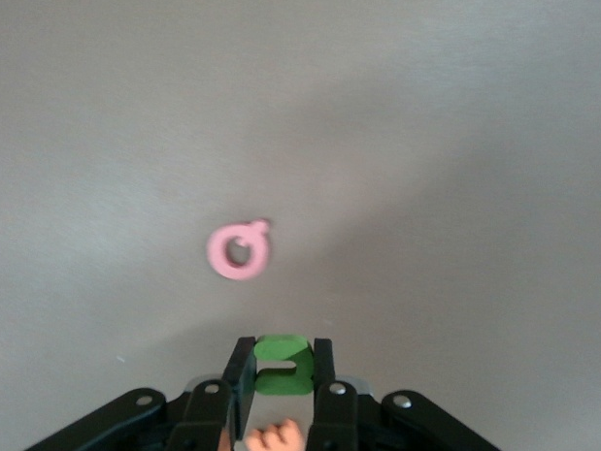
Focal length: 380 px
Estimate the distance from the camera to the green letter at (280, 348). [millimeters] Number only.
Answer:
151
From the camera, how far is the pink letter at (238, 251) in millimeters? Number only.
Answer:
222
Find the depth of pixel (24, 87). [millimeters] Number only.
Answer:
205
